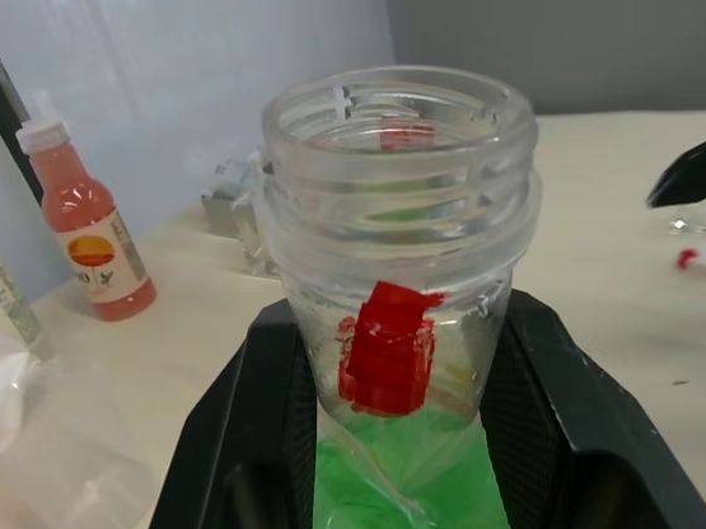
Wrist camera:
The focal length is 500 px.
Prompt: Who's farther from the camera here, pixel (375,448) or the red-liquid bottle at (84,234)?
Response: red-liquid bottle at (84,234)

Prompt: Who's farther from the camera here, pixel (127,12) or pixel (121,496)?
Response: pixel (127,12)

Prompt: Who's farther from the camera here, pixel (193,436) or pixel (214,40)?
Response: pixel (214,40)

Prompt: Find the depth of pixel (304,300). [metres] A rough figure will do. Just the number.
Response: 0.07

Prompt: Camera distance of pixel (319,391) (metres)? A rough figure will do. Just the number.
Response: 0.08

Prompt: Roughly how far is pixel (121,496) from the red-liquid bottle at (84,234) in the actual scene (metres)? A rough figure will do. Just the number.
Response: 0.25

Prompt: What is the Euclidean distance between pixel (375,448) and pixel (127,12) (metres)? A rough figure will do. Just the number.
Response: 0.87

